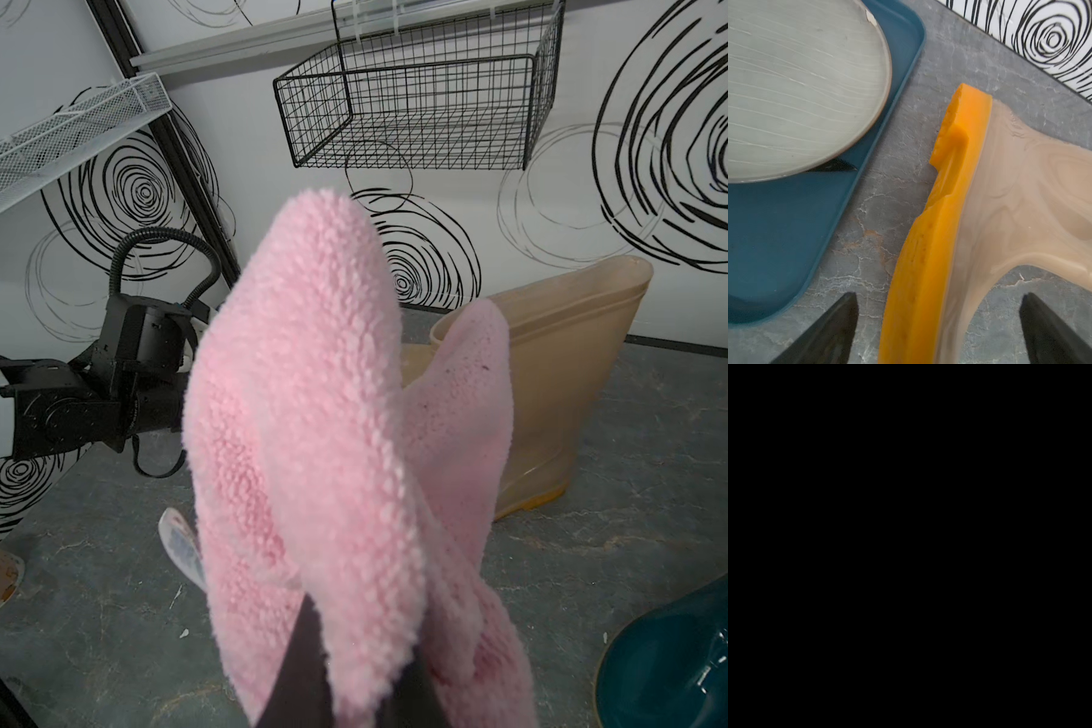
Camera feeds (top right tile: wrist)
Does the grey plate at 760,88 lie left or right of the jaws?
left
Is the blue tray at 745,240 located on the left relative to the gripper in this image? Answer yes or no.
Yes
Robot, how far forward along the gripper's pointing direction is the blue tray at 745,240 from your fingertips? I need it in inches. Number only.
2.0
